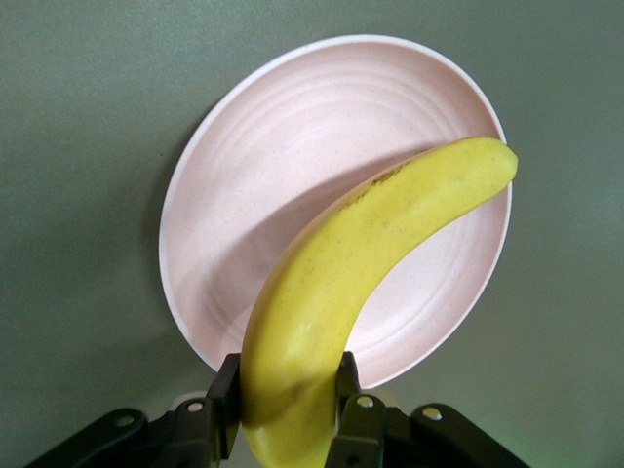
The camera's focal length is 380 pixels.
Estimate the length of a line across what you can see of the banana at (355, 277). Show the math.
True span ≈ 14.0 cm
Edges: (248, 442), (443, 145)
Apparent span = √((443 - 248)² + (442 - 145)²) = 355 px
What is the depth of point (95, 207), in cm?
16.5
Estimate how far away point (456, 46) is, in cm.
19.9
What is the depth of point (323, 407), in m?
0.131
